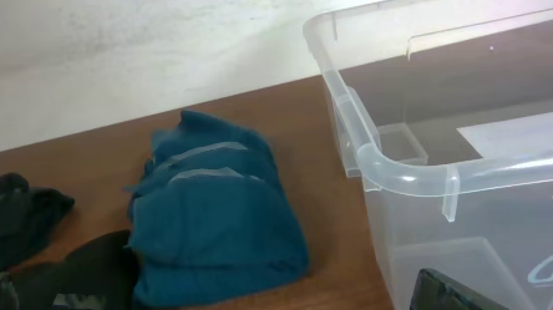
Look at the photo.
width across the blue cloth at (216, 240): 12 centimeters
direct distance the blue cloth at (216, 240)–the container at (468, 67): 32 centimeters
